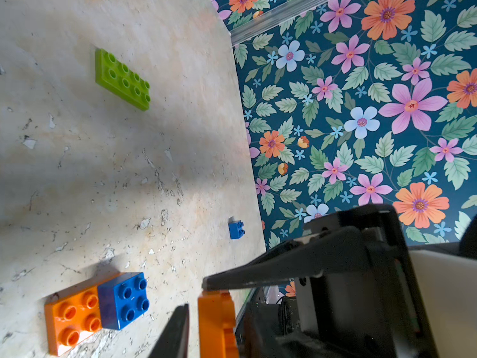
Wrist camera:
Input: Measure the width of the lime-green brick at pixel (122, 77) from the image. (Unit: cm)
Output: roughly 3.1 cm
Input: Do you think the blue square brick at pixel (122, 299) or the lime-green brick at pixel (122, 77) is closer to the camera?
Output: The blue square brick.
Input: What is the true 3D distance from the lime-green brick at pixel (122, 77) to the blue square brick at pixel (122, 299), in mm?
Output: Best guess: 204 mm.
